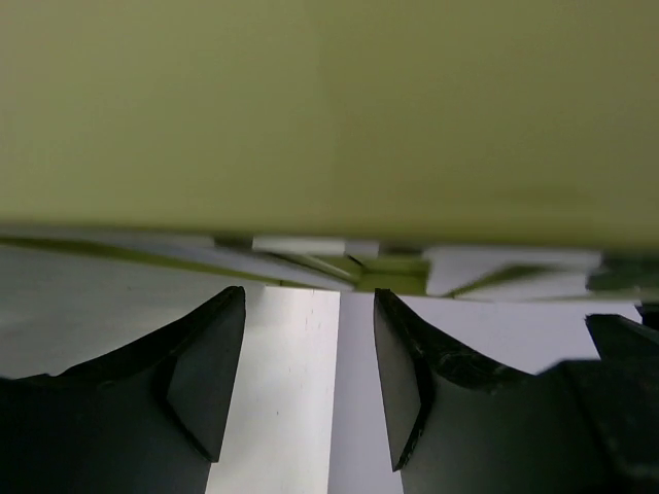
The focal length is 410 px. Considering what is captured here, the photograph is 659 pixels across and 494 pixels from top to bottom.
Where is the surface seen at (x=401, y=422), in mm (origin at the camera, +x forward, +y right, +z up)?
(92, 18, -39)

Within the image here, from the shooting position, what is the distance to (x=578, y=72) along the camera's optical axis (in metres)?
0.042

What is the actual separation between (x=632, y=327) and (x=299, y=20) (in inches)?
7.52

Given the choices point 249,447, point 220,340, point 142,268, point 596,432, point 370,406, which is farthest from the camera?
point 370,406

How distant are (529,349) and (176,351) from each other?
63.7cm

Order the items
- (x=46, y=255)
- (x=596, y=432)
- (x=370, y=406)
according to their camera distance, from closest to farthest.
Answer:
1. (x=596, y=432)
2. (x=46, y=255)
3. (x=370, y=406)

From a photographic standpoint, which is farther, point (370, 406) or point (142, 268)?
point (370, 406)

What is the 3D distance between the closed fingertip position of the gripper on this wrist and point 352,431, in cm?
57.7

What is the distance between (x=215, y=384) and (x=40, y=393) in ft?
0.227

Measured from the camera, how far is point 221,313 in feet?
0.377

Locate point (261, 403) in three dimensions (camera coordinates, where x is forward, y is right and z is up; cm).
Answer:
(33.2, -5.0, -12.6)

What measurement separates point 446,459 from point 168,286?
0.564ft

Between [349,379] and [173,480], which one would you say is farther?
[349,379]

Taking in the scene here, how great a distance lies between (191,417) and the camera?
0.295 ft

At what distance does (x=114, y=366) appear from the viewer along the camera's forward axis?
2.94 inches

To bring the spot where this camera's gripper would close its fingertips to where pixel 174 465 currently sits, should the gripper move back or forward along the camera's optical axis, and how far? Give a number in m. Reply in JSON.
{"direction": "back", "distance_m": 0.068}

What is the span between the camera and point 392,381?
0.337 feet

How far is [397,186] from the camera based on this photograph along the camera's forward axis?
0.147 ft

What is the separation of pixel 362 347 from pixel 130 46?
65.0 cm

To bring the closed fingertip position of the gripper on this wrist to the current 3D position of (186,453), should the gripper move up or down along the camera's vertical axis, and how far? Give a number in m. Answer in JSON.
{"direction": "down", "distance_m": 0.028}

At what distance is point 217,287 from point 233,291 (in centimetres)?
12.3

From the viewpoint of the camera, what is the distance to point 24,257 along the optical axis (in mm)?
129

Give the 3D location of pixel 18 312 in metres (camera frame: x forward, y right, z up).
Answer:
(0.127, -0.097, -0.020)

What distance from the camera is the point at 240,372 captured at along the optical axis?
0.293 m

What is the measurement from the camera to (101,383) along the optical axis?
0.062m

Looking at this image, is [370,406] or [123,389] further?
[370,406]

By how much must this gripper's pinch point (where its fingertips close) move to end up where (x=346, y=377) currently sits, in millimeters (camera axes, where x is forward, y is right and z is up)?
(516, 46, -191)
